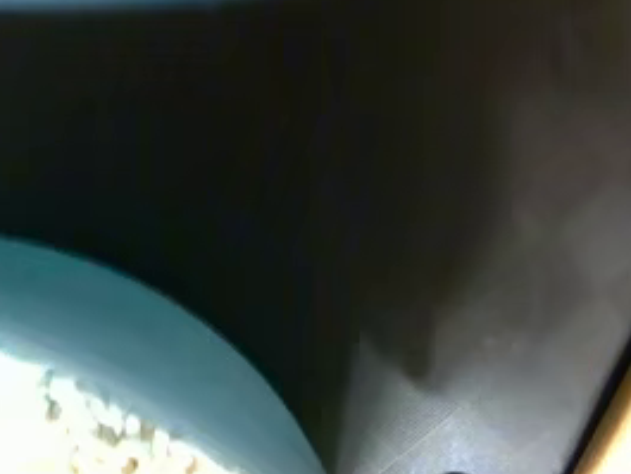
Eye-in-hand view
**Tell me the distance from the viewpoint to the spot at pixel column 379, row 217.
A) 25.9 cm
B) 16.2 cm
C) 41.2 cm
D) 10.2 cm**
D) 10.2 cm

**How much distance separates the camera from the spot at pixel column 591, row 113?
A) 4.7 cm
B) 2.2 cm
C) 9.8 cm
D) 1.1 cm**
C) 9.8 cm

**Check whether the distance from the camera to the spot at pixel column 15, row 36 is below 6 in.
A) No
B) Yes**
B) Yes

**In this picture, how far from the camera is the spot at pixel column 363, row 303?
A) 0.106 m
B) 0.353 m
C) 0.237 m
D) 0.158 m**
A) 0.106 m

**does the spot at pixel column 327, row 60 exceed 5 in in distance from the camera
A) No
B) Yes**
A) No

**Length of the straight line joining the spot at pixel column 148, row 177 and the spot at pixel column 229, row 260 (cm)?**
1.5 cm

